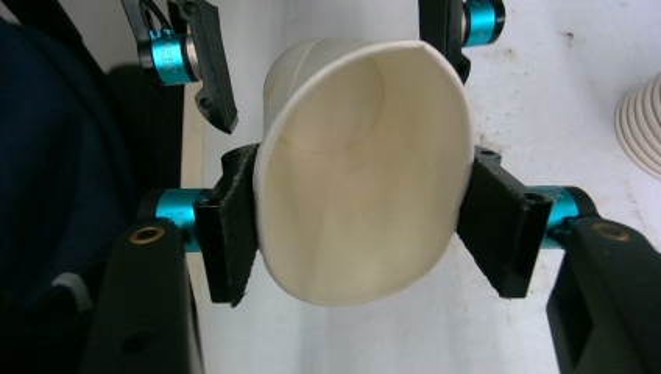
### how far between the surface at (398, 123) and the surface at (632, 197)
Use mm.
179 mm

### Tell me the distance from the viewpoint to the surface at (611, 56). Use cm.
23.7 cm

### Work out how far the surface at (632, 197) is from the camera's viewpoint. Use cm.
20.6 cm

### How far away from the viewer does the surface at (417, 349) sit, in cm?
17.4 cm

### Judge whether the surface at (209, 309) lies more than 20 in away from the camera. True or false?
false

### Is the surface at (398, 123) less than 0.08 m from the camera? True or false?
false

